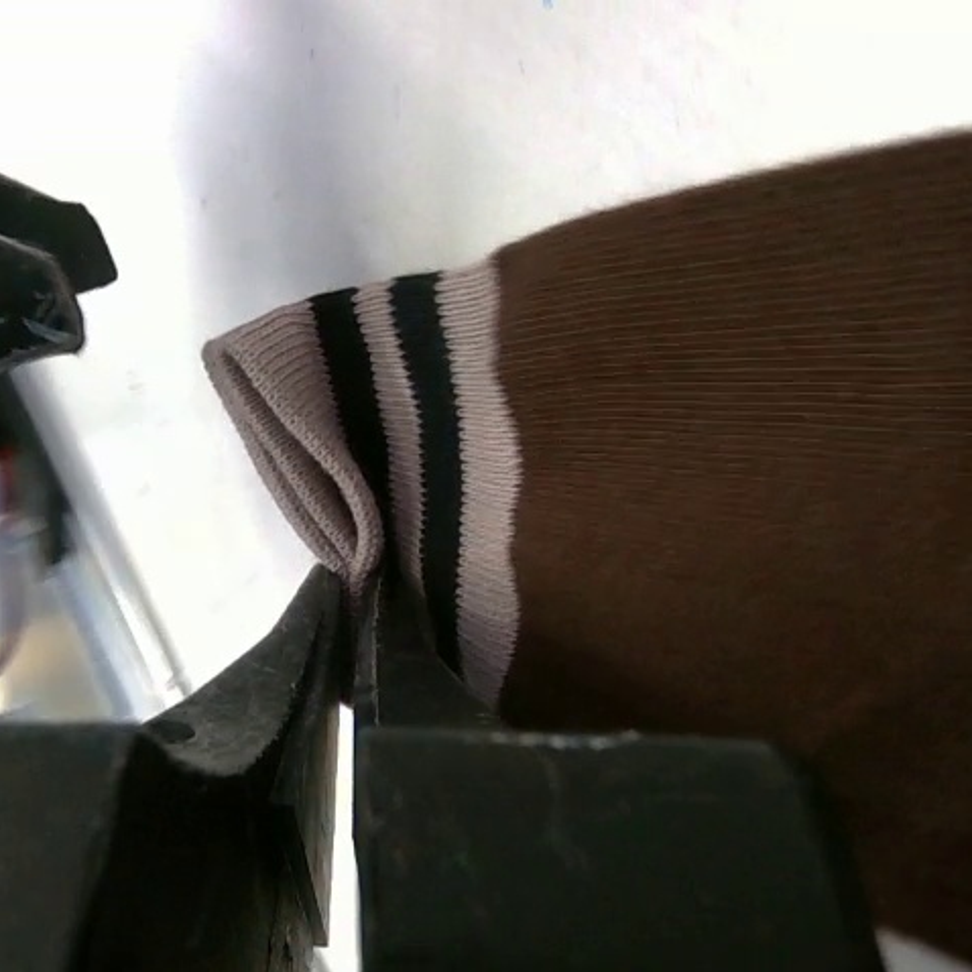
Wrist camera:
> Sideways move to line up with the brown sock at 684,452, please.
Right by 1.5 in.
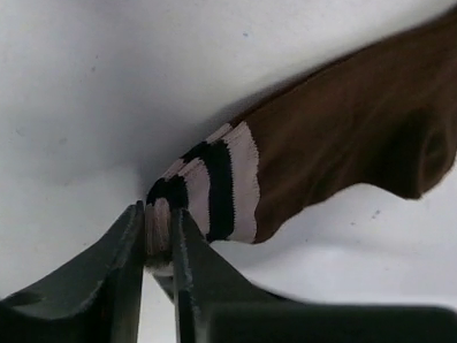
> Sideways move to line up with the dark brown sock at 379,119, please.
Right by 3.8 in.
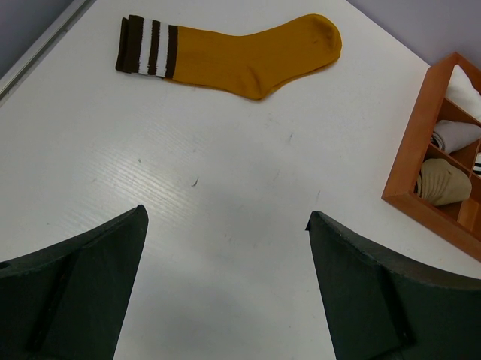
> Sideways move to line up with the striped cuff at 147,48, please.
Left by 4.3 in.
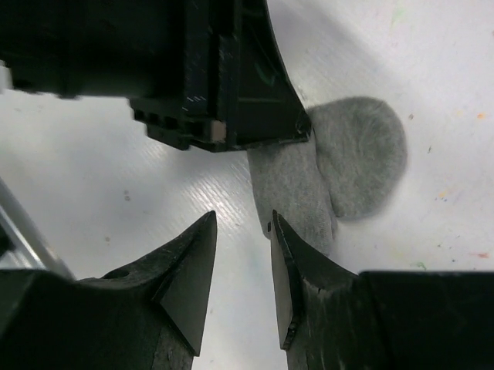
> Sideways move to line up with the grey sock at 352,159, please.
Right by 2.9 in.
